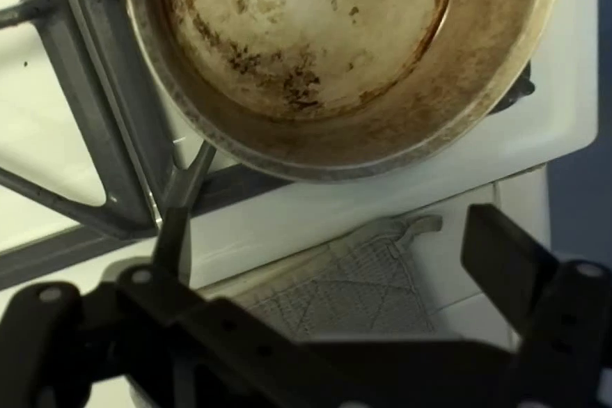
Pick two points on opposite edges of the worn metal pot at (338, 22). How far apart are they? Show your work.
Physical size ≈ 15.1 cm
Opposite edges: (140, 43), (535, 43)
Size in pixels = 535 - 140 = 395 px
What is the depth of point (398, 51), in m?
0.248
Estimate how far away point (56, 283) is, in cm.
11.0
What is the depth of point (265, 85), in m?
0.240
